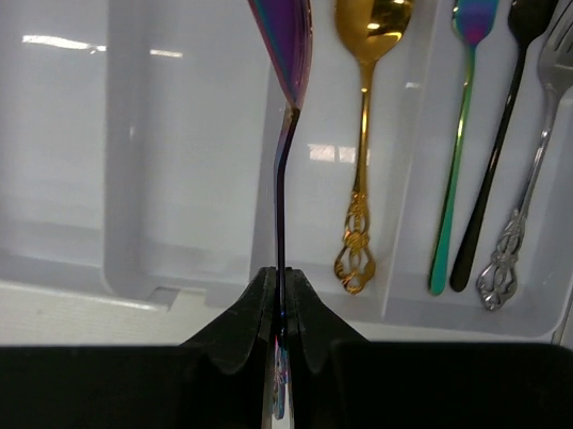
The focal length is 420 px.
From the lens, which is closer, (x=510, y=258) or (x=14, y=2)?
(x=14, y=2)

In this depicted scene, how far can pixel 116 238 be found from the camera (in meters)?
0.262

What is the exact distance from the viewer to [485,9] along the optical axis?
0.230 meters

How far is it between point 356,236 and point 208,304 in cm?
10.6

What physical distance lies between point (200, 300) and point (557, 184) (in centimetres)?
23.5

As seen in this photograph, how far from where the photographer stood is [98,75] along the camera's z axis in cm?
24.0

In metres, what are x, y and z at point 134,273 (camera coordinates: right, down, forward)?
(-0.096, 0.037, 0.262)

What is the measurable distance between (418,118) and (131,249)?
7.56 inches

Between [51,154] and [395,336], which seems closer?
[51,154]

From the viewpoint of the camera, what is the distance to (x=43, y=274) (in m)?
0.260

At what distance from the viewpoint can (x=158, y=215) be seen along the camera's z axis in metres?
0.259

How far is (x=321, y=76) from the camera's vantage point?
241 mm

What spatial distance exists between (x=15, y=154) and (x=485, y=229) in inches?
11.53

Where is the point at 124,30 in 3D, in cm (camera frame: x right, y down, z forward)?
(-9.2, -10.4, 23.5)

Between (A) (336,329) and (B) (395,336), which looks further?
(B) (395,336)

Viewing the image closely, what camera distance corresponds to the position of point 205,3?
0.760 ft

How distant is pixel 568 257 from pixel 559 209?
0.032m

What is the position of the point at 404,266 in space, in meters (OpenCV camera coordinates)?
(0.075, 0.033, 0.268)

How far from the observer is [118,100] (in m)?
0.243

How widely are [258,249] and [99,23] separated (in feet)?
0.523

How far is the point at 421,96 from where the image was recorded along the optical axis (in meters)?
0.243

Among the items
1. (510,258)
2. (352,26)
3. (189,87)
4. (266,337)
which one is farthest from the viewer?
(510,258)

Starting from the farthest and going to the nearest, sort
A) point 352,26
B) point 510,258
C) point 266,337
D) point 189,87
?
point 510,258 → point 189,87 → point 352,26 → point 266,337
